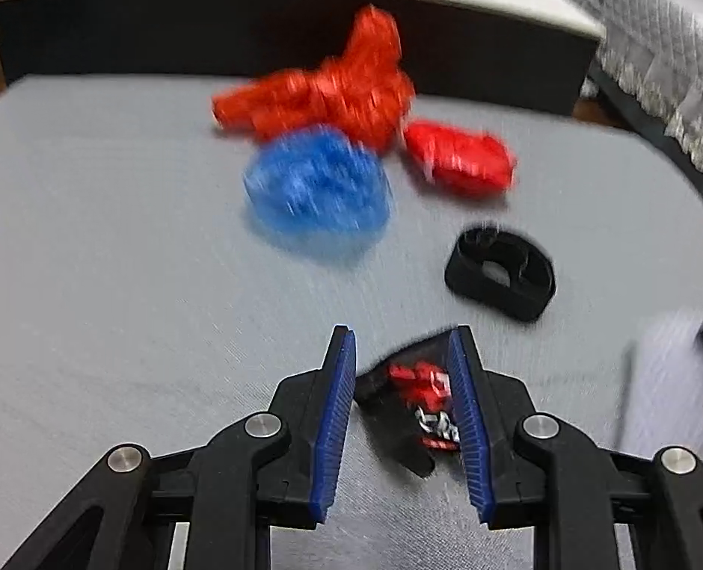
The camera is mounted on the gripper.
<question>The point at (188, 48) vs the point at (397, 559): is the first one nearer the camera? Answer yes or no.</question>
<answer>No</answer>
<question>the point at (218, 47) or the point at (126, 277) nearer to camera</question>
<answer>The point at (126, 277) is the nearer one.</answer>
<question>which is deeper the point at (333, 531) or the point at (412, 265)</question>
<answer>The point at (412, 265) is further.</answer>
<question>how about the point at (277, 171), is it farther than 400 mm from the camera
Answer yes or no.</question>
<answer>No</answer>
